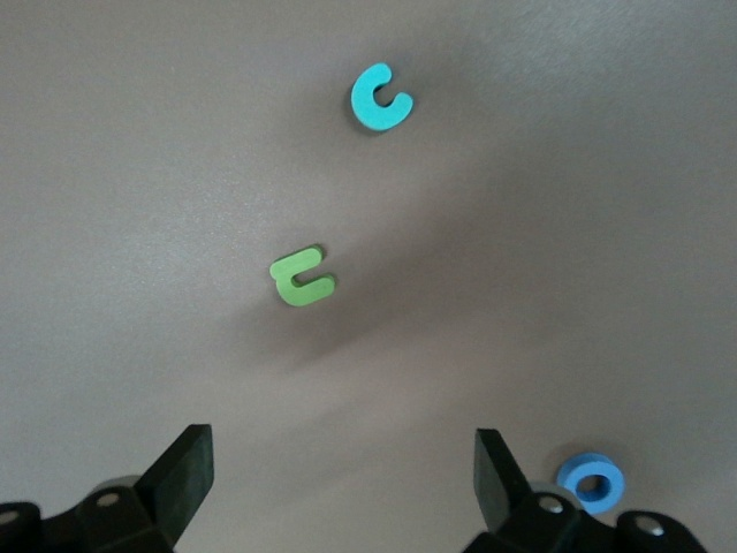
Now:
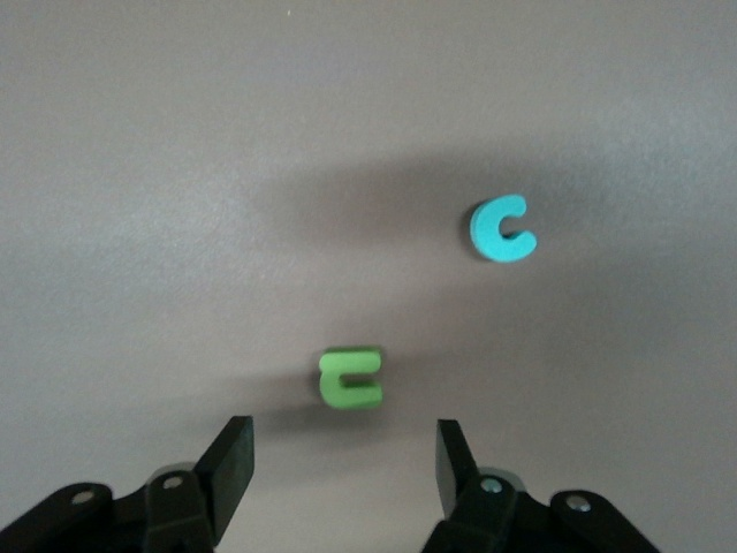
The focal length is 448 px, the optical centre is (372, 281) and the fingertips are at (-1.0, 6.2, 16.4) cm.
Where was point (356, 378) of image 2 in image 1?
[306, 275]
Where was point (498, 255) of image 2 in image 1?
[383, 123]
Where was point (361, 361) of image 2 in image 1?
[304, 258]
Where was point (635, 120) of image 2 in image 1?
out of view
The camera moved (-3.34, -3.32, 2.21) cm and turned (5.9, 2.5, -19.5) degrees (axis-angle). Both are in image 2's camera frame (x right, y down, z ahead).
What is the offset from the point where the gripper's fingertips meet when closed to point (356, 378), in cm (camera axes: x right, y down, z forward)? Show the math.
Same point in image 1: (306, 275)
Lens distortion: small
Corrected for the turn = (306, 275) rotated by (-5.9, -2.5, 19.5) degrees = (284, 295)
Shift in y = 295 - 378 = -83 px
Pixels from centre = 295 - 281 = 14 px
Depth = (focal length * move down - pixels from centre * move ahead) / shift = (448 * (-3.32) - 14 * 2.21) / (-83) = (-1487.36 - 30.94) / (-83) = -1518.3 / (-83) = 18.3 cm
Right of the camera = (x - centre x) * depth / focal length = (356 - 372) * 18.3 / 448 = -0.7 cm
Down from the camera = (y - centre y) * depth / focal length = (378 - 281) * 18.3 / 448 = 4.0 cm
Offset = (right, down, depth) - fingertips = (-0.7, 4.0, 18.3) - (-1.0, 6.2, 16.4) = (0.3, -2.2, 1.9) cm
Is that point where the fingertips would close? no
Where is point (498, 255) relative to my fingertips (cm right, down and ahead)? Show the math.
Same point in image 1: (383, 123)
Lens distortion: small
Corrected for the turn = (383, 123) rotated by (-5.9, -2.5, 19.5) degrees = (407, 182)
Shift in x = 407 - 498 = -91 px
Pixels from centre = 407 - 372 = 35 px
Depth = (focal length * move right - pixels from centre * move ahead) / shift = (448 * (-3.34) - 35 * 2.21) / (-91) = (-1496.32 - 77.35) / (-91) = -1573.67 / (-91) = 17.3 cm
Right of the camera = (x - centre x) * depth / focal length = (498 - 372) * 17.3 / 448 = 4.9 cm
Down from the camera = (y - centre y) * depth / focal length = (255 - 281) * 17.3 / 448 = -1.0 cm
Offset = (right, down, depth) - fingertips = (4.9, -1.0, 17.3) - (-1.0, 6.2, 16.4) = (5.9, -7.2, 0.9) cm
Is that point where the fingertips would close? no
